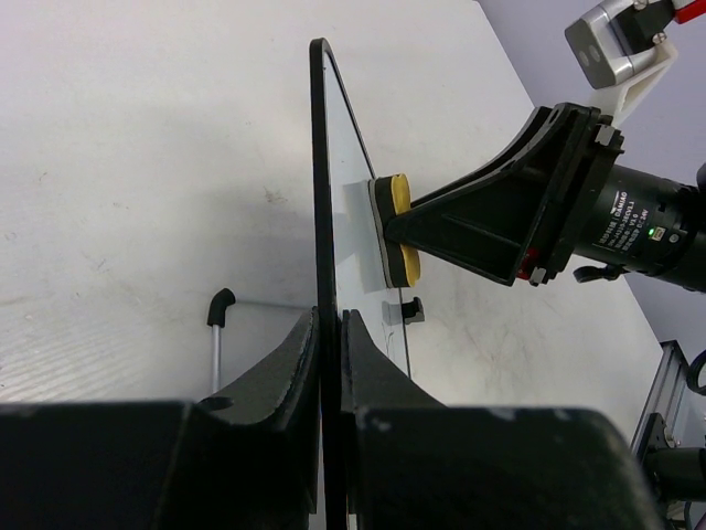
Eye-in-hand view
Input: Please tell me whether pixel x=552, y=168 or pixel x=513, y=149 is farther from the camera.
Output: pixel x=513, y=149
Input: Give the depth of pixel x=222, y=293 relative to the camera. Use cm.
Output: approximately 28.1 cm
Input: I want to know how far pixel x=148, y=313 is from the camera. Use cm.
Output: approximately 25.0 cm
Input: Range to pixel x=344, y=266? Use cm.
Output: approximately 16.1 cm
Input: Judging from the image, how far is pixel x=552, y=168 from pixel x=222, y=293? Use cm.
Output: approximately 20.8 cm
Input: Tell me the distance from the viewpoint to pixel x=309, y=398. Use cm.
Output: approximately 7.9 cm
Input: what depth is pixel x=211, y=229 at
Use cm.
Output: approximately 29.4 cm
